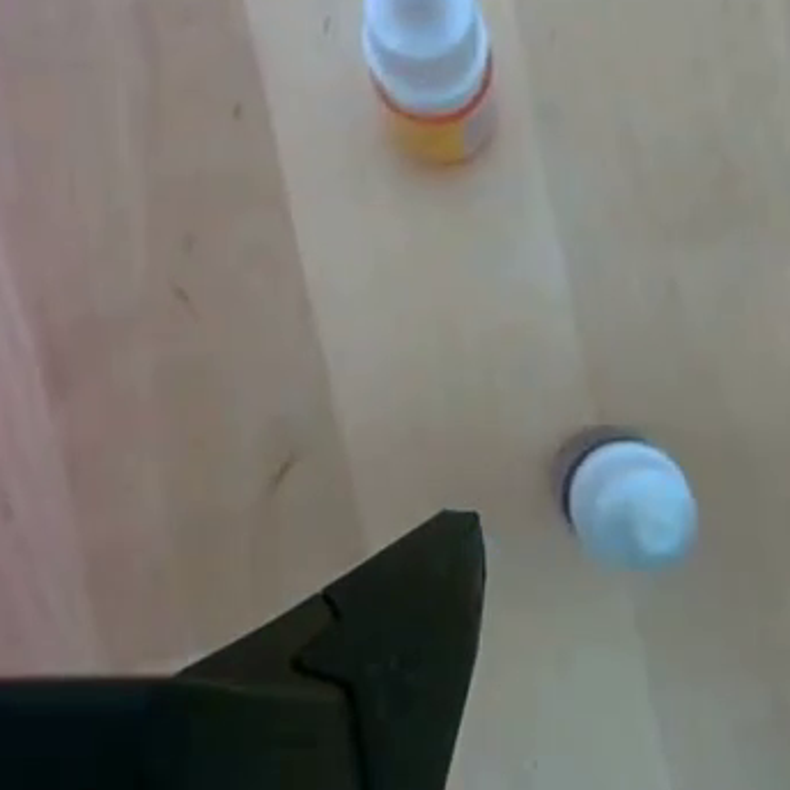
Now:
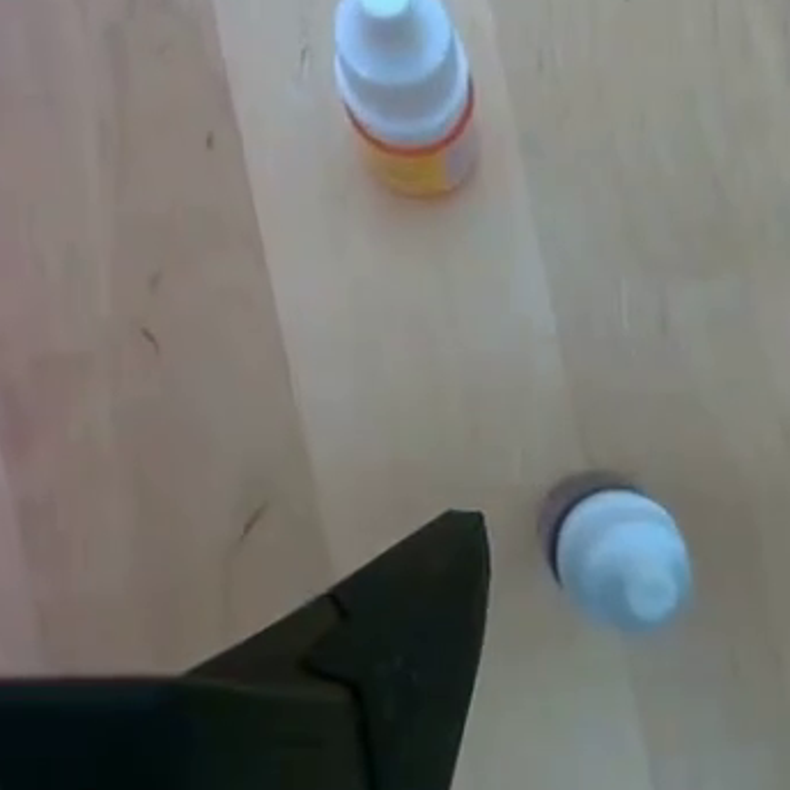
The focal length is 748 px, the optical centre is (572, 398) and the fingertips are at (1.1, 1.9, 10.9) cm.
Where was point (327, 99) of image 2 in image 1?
[351, 71]
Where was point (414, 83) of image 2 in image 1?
[438, 57]
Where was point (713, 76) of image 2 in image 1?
[721, 45]
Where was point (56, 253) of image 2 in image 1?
[93, 214]
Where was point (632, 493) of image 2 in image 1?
[640, 444]
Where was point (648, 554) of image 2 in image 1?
[655, 501]
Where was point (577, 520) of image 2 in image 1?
[588, 469]
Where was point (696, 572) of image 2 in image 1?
[701, 514]
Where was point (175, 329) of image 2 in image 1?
[207, 289]
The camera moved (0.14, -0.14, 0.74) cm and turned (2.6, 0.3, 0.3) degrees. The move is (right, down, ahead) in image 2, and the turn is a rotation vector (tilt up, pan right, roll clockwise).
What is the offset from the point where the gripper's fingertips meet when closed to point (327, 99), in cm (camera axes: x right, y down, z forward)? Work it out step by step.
Same point in image 1: (351, 71)
Lens distortion: small, but the point shifts too little to triangulate reliably
Estimated depth ≈ 13.2 cm
Right of the camera = (x - centre x) * depth / focal length = (327 - 572) * 13.2 / 748 = -4.3 cm
Down from the camera = (y - centre y) * depth / focal length = (99 - 398) * 13.2 / 748 = -5.3 cm
From the fingertips = (right, down, depth) - fingertips = (-4.3, -5.3, 13.2) - (1.1, 1.9, 10.9) = (-5.4, -7.2, 2.3) cm
Between the fingers? no
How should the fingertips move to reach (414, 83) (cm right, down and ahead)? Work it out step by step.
Same point in image 1: (438, 57)
Lens distortion: small
Without the rotation = (438, 57) rotated by (-2.6, -0.3, -0.3) degrees = (435, 98)
Parallax in x = 435 - 414 = 21 px
Pixels from centre = 435 - 572 = -137 px
Depth = (focal length * move right - pixels from centre * move ahead) / parallax = (748 * 0.14 - (-137) * 0.74) / 21 = (104.72 - (-101.38)) / 21 = 206.1 / 21 = 9.8 cm
Right of the camera = (x - centre x) * depth / focal length = (414 - 572) * 9.8 / 748 = -2.1 cm
Down from the camera = (y - centre y) * depth / focal length = (83 - 398) * 9.8 / 748 = -4.1 cm
From the fingertips = (right, down, depth) - fingertips = (-2.1, -4.1, 9.8) - (1.1, 1.9, 10.9) = (-3.2, -6.0, -1.1) cm
Between the fingers? no
